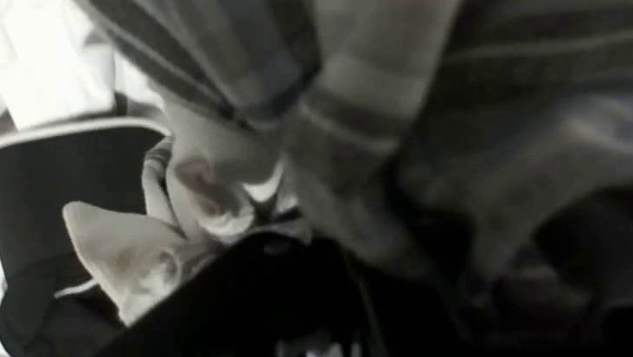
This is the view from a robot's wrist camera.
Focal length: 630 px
What depth does the camera see point column 391, row 100 at? Give it in centimetres.
about 10 cm
How long would a straight line from point column 481, row 183 to the checked cloth at column 391, row 4 be? Give it in centimetres.
about 3 cm
which one closer to camera, the checked cloth at column 391, row 4 or point column 9, row 326?
the checked cloth at column 391, row 4
How long would a straight line from point column 563, row 18 to point column 9, row 326 be? Give it in centimetres.
about 40 cm
What's the distance to point column 481, row 183 from the camera position? Give it in centimetres.
about 10 cm
